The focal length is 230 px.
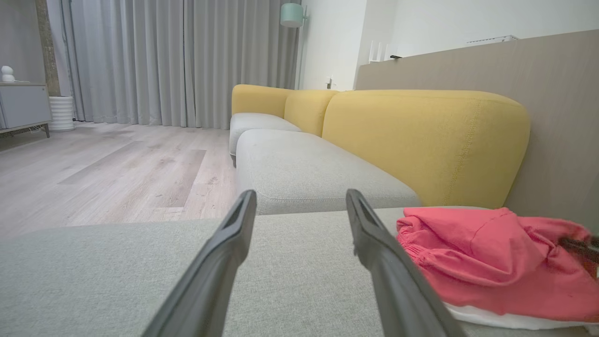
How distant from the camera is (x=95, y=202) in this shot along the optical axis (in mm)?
1074

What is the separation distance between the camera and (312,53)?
8.963ft

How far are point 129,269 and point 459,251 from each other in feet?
1.284

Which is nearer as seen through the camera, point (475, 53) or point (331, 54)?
point (475, 53)

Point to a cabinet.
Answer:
[23,105]

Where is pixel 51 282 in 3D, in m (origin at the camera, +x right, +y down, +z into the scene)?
(-0.268, 0.111, 0.230)

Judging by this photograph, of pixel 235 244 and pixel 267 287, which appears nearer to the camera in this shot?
pixel 235 244

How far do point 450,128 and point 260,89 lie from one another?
2342 millimetres

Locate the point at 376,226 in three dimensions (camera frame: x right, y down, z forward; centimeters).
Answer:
(2.8, 1.7, 8.2)

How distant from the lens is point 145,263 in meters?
0.267

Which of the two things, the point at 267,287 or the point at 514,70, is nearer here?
the point at 267,287

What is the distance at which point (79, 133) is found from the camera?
232.3 cm

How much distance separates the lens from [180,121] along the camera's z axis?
3.237 metres

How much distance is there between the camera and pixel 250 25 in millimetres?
3080

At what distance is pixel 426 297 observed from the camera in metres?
0.057

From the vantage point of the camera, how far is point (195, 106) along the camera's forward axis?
3.229m

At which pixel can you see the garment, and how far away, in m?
[491, 262], 0.239 m

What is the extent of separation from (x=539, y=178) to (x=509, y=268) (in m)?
0.753

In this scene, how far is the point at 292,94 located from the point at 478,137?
208.3 centimetres
